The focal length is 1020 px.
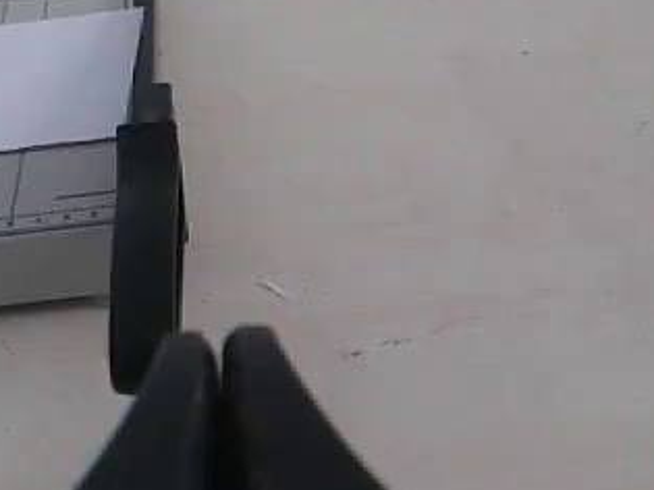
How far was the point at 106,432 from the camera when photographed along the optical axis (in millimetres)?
334

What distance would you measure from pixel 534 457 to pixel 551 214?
11.5cm

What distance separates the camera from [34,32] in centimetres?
45.9

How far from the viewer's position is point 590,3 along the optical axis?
0.538m

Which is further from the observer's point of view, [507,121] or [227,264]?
[507,121]

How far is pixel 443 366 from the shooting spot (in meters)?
0.355

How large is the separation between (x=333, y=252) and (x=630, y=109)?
15.9 cm

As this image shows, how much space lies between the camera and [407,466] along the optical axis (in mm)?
325

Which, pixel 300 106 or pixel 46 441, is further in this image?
pixel 300 106

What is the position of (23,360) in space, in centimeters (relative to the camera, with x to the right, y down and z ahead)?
(-10.6, 4.1, 35.7)

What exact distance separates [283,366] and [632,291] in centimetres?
29.5

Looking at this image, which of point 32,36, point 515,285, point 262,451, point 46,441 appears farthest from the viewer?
point 32,36

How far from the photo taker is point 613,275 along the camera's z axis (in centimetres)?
38.6

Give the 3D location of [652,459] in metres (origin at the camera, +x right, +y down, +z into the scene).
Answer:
(0.095, 0.062, 0.327)

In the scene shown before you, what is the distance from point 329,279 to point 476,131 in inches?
4.41

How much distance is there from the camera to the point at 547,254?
39.5 cm

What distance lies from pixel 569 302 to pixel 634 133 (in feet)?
0.359

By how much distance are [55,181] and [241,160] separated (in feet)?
0.313

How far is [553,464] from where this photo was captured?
32.6 cm

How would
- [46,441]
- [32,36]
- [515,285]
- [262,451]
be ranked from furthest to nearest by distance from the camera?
[32,36], [515,285], [46,441], [262,451]

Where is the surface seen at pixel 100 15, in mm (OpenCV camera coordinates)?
(-106, -108, 468)

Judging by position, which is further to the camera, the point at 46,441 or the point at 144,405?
the point at 46,441

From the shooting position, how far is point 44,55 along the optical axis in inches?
17.42
